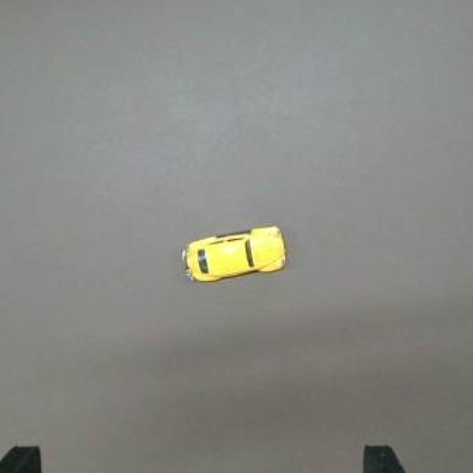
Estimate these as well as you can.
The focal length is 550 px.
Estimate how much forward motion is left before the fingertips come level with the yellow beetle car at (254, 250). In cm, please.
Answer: Roughly 42.0 cm
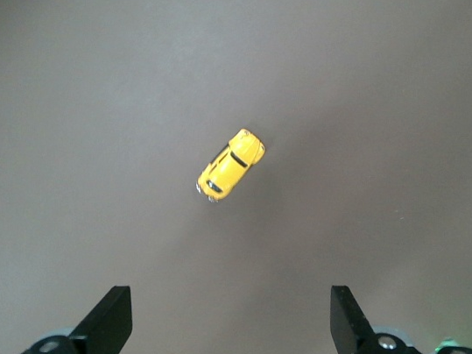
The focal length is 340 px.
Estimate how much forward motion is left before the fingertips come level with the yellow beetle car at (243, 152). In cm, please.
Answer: Roughly 30.5 cm
